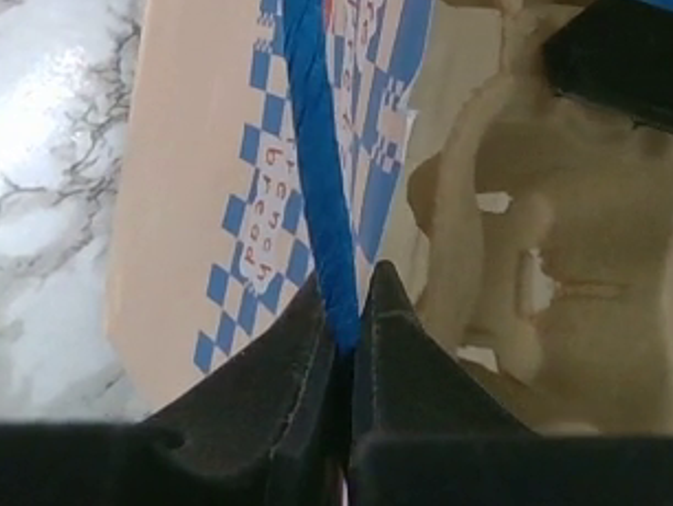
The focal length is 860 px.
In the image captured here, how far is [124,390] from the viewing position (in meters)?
0.440

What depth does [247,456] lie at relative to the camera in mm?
71

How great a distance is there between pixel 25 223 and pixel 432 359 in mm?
356

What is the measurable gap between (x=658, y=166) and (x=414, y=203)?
8.8 centimetres

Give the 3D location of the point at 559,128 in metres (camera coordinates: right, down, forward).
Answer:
(0.059, -0.033, 0.224)

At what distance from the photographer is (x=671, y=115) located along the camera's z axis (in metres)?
0.176

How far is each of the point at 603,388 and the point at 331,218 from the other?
0.546 ft

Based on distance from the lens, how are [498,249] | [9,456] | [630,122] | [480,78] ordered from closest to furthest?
[9,456] → [480,78] → [630,122] → [498,249]

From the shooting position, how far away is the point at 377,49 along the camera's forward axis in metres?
0.124

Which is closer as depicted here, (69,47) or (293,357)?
(293,357)

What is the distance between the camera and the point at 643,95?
0.184m

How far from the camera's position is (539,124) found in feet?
0.722

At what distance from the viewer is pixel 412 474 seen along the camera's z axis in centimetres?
3.4

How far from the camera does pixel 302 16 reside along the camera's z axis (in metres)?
0.104

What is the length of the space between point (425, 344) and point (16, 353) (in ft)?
1.188

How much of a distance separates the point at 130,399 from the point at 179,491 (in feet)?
1.349

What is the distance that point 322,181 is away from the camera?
11.0 centimetres

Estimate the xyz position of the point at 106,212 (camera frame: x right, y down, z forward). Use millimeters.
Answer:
(-110, -21, 424)

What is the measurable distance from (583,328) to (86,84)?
0.884 ft

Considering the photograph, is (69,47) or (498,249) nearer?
(498,249)

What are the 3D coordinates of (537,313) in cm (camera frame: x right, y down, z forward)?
(6.2, 1.8, 26.2)

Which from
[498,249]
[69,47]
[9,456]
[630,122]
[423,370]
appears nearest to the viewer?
[9,456]
